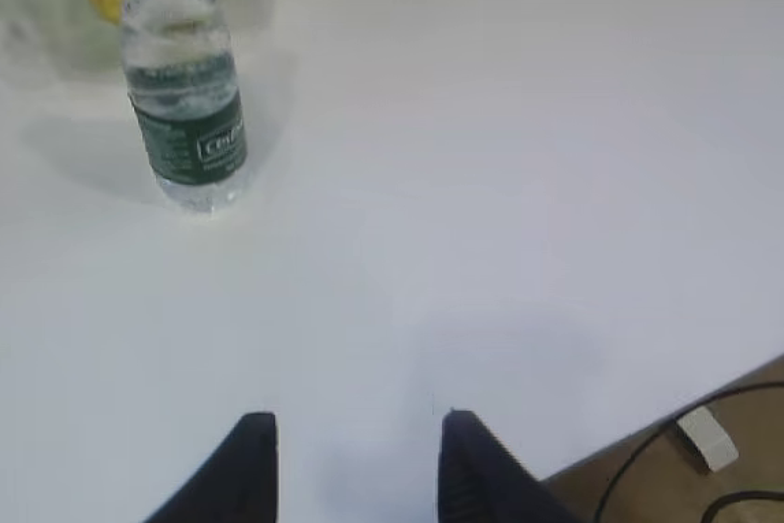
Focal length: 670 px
displacement to the bottle @ 179,71, fingertip origin, gripper axes
[centimetres] Count right and down and forward as positive. -> (-8.9, -4.9, +25.7)
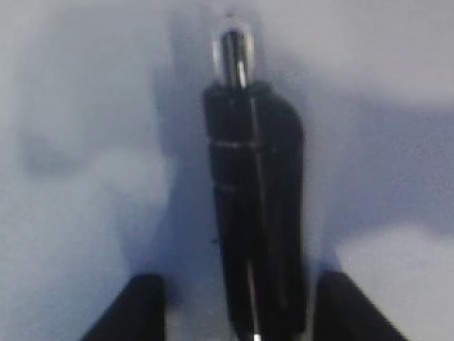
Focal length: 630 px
displacement to the pen @ 254,128, fingertip origin, gripper axes
[centimetres] Use signs: + is right and down and forward. -> (+0.2, -4.1, -0.7)
